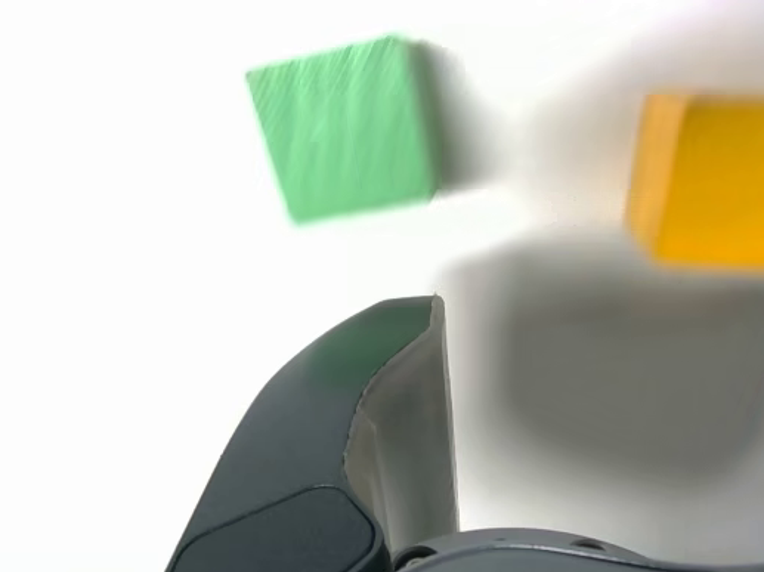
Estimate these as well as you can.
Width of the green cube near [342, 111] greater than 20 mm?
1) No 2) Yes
2)
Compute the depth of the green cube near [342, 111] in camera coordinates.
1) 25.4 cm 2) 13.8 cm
2)
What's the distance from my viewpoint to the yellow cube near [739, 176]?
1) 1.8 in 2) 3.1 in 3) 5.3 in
3)
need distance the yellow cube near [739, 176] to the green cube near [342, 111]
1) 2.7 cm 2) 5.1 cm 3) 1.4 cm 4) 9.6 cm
4)
